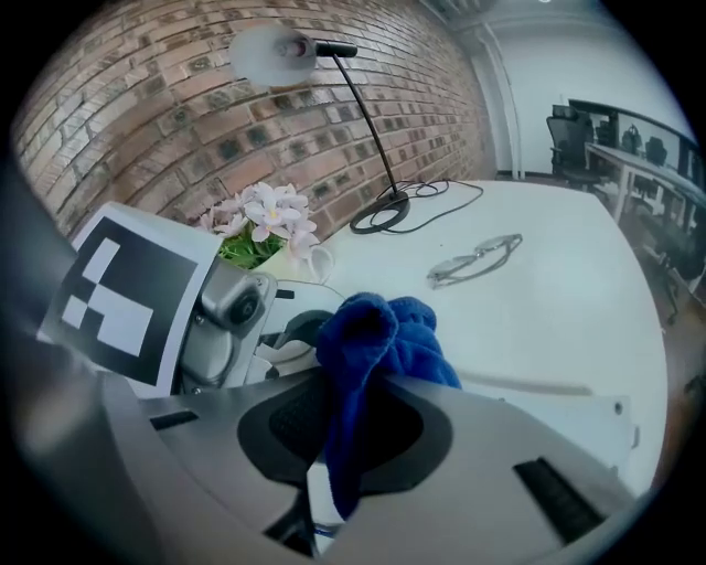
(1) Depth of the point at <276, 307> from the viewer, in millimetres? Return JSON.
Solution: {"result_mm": 97}
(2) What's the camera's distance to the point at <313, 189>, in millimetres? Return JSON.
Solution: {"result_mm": 372}
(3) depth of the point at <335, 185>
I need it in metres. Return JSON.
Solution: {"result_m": 0.407}
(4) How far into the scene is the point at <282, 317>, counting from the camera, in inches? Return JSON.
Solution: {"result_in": 3.8}
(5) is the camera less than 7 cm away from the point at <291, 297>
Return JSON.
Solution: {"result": false}
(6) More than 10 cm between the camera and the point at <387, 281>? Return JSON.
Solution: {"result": true}
